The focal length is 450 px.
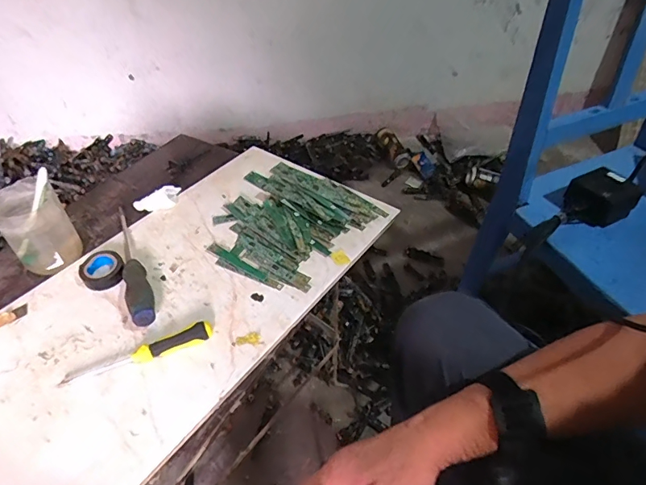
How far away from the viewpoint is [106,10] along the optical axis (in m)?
1.147

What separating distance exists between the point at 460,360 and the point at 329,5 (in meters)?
1.064

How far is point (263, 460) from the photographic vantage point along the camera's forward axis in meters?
0.823

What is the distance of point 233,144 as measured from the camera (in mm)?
1379

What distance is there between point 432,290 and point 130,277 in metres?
0.703

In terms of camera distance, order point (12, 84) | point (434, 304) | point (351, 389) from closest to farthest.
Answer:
point (434, 304) → point (351, 389) → point (12, 84)

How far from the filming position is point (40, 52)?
118.4 cm

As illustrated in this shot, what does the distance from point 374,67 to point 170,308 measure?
99.1 centimetres

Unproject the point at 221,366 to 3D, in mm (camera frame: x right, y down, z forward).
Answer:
(-108, 133, 480)

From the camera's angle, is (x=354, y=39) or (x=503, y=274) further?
(x=354, y=39)

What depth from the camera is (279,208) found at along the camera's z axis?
0.639 meters

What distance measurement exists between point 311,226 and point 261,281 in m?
0.108

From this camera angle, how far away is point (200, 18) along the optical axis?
1.197 meters

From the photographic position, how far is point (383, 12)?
117.2 centimetres

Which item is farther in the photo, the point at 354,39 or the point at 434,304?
the point at 354,39

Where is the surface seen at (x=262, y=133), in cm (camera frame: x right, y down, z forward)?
(-18.8, -34.3, 140.6)

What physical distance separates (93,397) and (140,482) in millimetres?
103

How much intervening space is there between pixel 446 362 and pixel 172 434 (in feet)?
0.886

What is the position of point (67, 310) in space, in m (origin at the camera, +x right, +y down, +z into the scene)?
(-0.303, 0.081, 0.531)

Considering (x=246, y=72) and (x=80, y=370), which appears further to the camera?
(x=246, y=72)

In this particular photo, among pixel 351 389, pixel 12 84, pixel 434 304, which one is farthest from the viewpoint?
pixel 12 84

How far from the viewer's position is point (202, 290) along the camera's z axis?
1.822ft

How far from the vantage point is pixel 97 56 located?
47.75 inches
